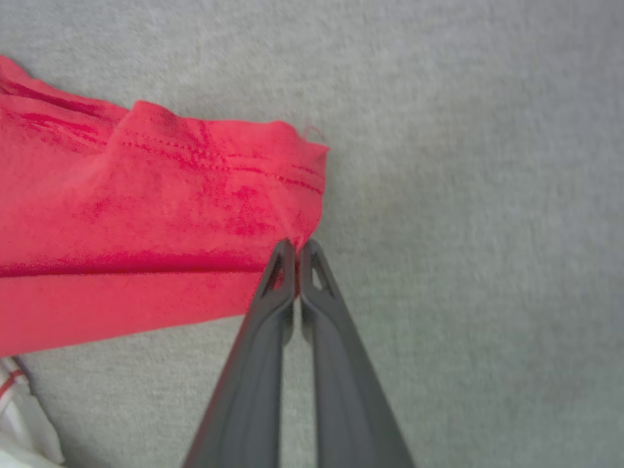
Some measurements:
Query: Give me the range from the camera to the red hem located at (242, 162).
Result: 13.3 centimeters, roughly.
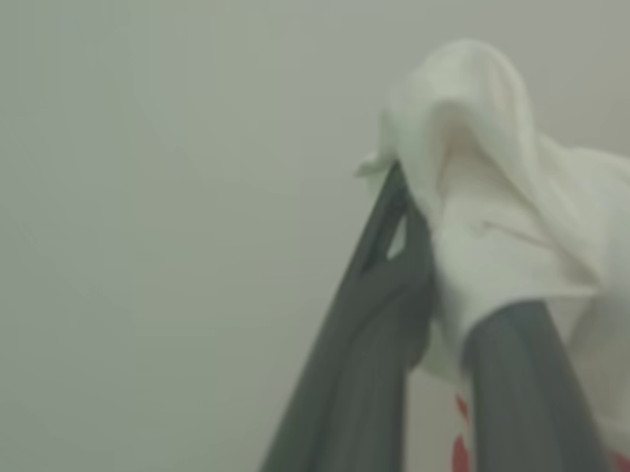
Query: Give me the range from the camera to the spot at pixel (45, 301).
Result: 41.3 centimeters, roughly.
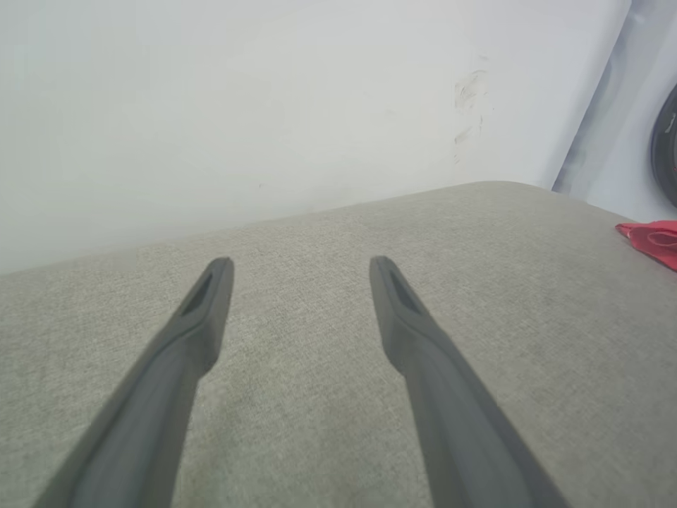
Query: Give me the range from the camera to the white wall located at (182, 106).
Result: 40.5 centimeters, roughly.
